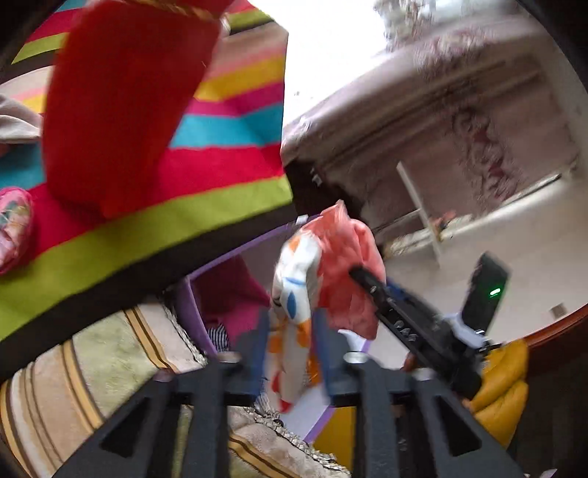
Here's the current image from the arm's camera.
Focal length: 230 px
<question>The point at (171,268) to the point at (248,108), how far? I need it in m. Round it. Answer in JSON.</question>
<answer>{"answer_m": 0.28}</answer>
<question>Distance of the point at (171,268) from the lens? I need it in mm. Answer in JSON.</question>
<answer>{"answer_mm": 183}</answer>
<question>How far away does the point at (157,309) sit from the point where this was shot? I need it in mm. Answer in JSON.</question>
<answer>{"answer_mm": 161}</answer>
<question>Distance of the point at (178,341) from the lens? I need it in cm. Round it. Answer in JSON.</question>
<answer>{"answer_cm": 15}</answer>
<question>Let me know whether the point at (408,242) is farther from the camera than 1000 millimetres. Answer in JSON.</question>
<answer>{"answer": true}</answer>
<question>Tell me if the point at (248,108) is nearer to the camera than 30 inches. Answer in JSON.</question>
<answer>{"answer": true}</answer>
